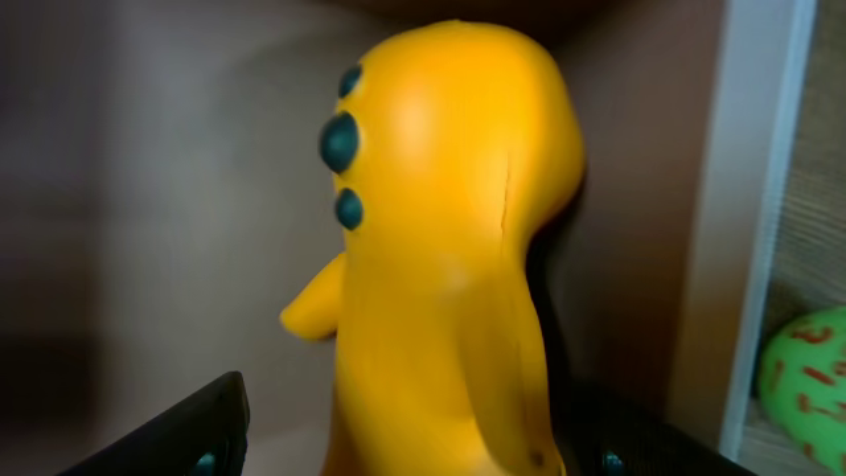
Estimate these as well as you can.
you're the gripper. is the toy @ [451, 140] less than 22 millimetres from your fingertips? Reply YES or NO.

NO

